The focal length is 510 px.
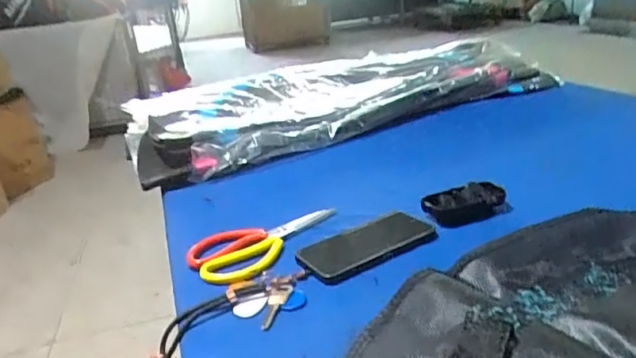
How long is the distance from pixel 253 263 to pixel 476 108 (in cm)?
79.7

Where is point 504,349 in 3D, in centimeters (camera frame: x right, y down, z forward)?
(14.9, 13.7, 41.1)

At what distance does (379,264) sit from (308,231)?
0.133 metres

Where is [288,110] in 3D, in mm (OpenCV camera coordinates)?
(-72, -165, 1236)

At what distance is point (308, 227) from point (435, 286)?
0.233 meters

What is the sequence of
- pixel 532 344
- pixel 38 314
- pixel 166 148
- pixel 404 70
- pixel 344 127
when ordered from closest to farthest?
pixel 532 344
pixel 166 148
pixel 344 127
pixel 404 70
pixel 38 314

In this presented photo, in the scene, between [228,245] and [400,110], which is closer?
[228,245]

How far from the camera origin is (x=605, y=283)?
0.506 meters

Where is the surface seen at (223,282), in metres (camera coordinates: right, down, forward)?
(-0.108, 0.118, 0.585)

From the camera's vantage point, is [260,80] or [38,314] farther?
[38,314]

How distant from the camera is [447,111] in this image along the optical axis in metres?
1.183

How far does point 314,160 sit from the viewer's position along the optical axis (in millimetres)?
957

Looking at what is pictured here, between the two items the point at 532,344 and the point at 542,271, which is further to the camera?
the point at 542,271

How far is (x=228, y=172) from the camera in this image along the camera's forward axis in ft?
3.041

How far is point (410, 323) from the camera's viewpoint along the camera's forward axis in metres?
0.462

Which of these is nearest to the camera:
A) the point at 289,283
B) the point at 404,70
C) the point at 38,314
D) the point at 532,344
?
the point at 532,344

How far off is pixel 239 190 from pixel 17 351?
4.277ft

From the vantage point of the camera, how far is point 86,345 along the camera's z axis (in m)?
1.509

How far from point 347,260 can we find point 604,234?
28.8 cm

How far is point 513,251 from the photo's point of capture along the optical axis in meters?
0.558

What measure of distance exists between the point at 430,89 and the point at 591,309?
0.742 metres

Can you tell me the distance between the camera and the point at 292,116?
1240mm

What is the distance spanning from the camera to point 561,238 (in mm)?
567
